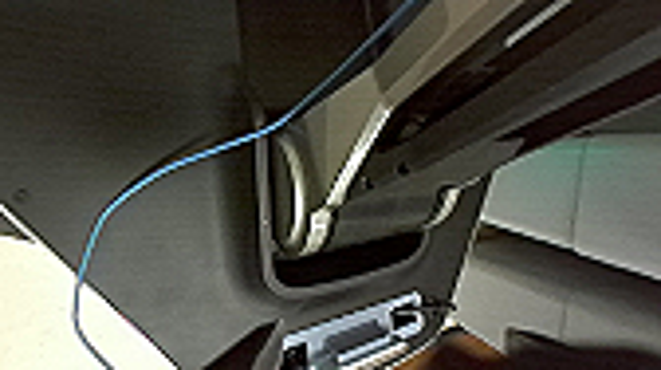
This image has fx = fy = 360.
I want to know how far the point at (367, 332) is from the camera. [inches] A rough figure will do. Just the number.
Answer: 16
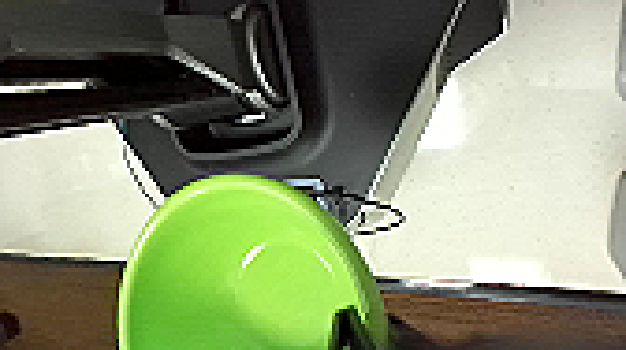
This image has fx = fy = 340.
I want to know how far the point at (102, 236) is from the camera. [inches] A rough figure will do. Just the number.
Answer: 53
